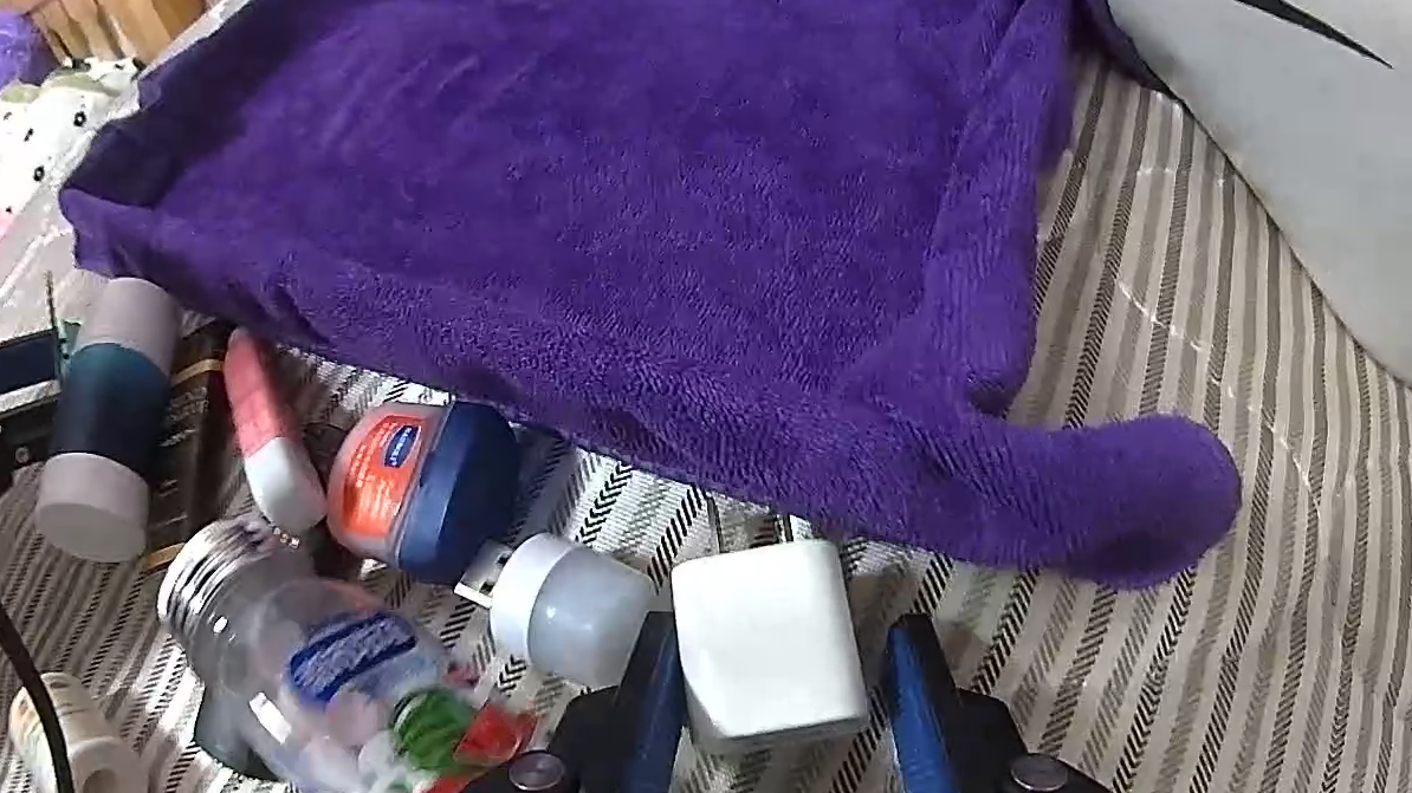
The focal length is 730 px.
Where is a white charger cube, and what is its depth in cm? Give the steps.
Position in the image: (772, 645)
Opposite edges: (751, 549), (788, 746)
Apparent size = √((788 − 751)² + (746 − 549)²) = 200 px
Real size ≈ 3.0 cm
Depth = focal length × real size ÷ apparent size = 730 × 3.0 ÷ 200 = 10.9 cm
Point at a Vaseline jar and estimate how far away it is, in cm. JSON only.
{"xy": [422, 479], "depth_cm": 12.2}
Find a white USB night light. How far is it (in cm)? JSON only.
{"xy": [567, 604], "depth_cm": 11.1}
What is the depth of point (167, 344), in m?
0.154
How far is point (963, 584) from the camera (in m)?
0.130
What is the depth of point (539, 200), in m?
0.174
